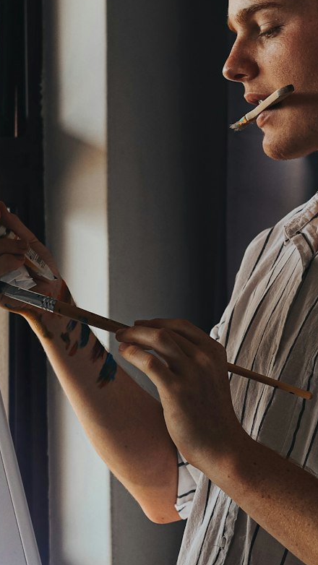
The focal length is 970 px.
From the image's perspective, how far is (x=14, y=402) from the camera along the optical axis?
165 cm

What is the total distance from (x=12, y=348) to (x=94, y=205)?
11.0 inches

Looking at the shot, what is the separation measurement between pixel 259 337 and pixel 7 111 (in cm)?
75

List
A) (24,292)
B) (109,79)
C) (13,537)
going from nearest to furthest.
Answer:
(13,537) < (24,292) < (109,79)

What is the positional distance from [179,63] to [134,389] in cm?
74

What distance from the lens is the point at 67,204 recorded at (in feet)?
5.37

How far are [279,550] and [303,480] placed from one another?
0.58ft

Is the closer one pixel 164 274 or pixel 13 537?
pixel 13 537

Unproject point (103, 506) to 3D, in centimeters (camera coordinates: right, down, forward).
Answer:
(-9, 37, 161)

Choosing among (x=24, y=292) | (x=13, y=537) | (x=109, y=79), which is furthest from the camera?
(x=109, y=79)

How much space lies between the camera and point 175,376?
2.72 feet

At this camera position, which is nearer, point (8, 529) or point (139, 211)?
point (8, 529)

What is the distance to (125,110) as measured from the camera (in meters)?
1.60

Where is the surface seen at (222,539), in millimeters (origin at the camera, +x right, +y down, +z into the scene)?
(65, 258, 983)

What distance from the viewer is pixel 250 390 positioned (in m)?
1.06

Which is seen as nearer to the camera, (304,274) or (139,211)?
(304,274)

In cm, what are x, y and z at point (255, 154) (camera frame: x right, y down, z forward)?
(16, -21, 161)

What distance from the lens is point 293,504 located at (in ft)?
2.60

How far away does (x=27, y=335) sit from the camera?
1.65 m

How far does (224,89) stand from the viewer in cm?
171

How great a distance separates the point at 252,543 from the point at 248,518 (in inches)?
1.0

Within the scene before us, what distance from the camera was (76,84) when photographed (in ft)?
5.23

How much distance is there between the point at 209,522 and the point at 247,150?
30.5 inches
